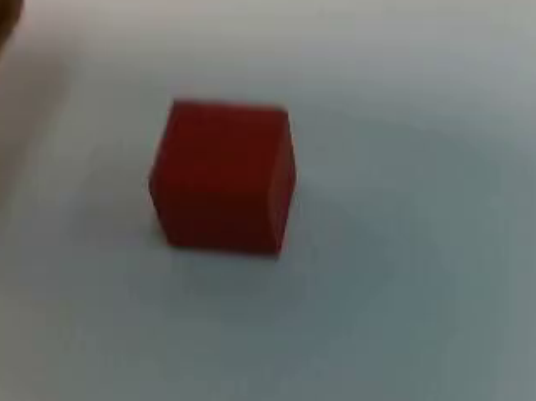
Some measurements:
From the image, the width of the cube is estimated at 62 millimetres.
